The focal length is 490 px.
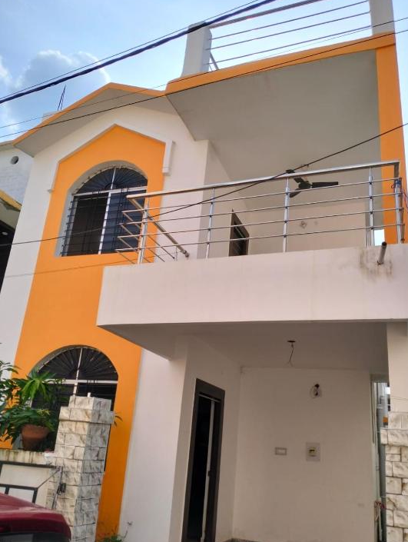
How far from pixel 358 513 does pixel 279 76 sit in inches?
273

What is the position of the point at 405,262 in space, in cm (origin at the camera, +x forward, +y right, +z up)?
(464, 193, 8)

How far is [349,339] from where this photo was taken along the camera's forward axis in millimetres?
6448

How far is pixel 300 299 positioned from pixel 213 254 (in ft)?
11.2

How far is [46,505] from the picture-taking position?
4819 millimetres

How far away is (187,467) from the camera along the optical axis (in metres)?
6.78

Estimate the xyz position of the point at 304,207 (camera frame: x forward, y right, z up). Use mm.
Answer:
(9837, 2042, 1293)

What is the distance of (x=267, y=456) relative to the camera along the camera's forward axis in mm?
8558

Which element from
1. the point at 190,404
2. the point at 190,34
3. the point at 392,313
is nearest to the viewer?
the point at 392,313

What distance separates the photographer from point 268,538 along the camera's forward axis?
320 inches

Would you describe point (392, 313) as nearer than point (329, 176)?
Yes

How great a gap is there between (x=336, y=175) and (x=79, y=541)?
23.7ft

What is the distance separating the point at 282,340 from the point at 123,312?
2.40 metres

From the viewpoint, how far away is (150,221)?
6107 mm

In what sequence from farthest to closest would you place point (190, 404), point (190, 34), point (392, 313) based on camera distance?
point (190, 34) → point (190, 404) → point (392, 313)

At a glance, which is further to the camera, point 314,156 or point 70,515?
point 314,156

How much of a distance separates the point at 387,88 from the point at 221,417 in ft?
18.3

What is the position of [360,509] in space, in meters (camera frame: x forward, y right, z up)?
(7.79, 2.53, -3.85)

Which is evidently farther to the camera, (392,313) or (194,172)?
(194,172)

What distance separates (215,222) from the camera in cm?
845

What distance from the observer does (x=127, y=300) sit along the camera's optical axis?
19.0 feet

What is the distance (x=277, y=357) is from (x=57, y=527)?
6.31 meters

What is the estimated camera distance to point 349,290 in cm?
477
